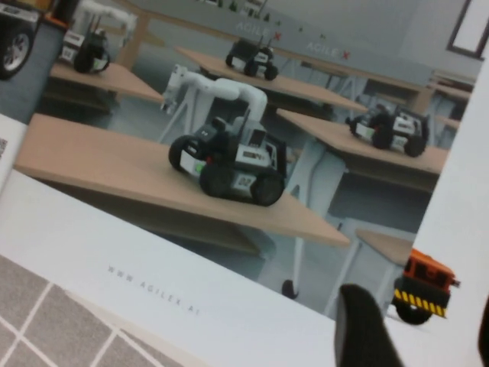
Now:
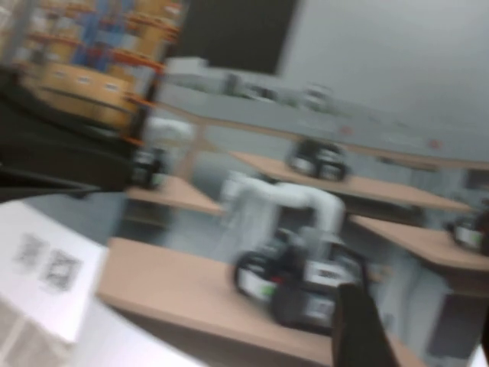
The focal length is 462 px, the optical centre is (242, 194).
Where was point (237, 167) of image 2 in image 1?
[179, 61]
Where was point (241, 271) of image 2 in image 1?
[182, 152]
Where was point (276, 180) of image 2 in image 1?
[215, 75]
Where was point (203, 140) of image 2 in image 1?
[146, 32]
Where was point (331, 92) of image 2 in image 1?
[267, 1]
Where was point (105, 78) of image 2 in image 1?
out of view
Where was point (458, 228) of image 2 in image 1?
[357, 124]
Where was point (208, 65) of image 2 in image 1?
out of view
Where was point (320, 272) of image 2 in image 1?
[248, 153]
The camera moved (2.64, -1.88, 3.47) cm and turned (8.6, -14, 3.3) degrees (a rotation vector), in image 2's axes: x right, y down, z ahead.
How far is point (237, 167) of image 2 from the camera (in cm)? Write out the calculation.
Same point in image 1: (179, 61)
Lens distortion: small
Corrected for the turn = (179, 61) rotated by (-8.6, 14, -3.3) degrees = (287, 135)
Shift in x = 287 - 237 = 50 px
Pixels from centre = 287 - 242 = 45 px
Depth = (focal length * move right - pixels from centre * move ahead) / shift = (462 * 2.64 - 45 * 3.47) / 50 = (1219.68 - 156.15) / 50 = 1063.53 / 50 = 21.3 cm
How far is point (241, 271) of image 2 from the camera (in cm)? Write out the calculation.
Same point in image 1: (182, 152)
Lens distortion: small
Corrected for the turn = (182, 152) rotated by (-8.6, 14, -3.3) degrees = (295, 222)
Shift in x = 295 - 241 = 54 px
Pixels from centre = 295 - 242 = 53 px
Depth = (focal length * move right - pixels from centre * move ahead) / shift = (462 * 2.64 - 53 * 3.47) / 54 = (1219.68 - 183.91) / 54 = 1035.77 / 54 = 19.2 cm
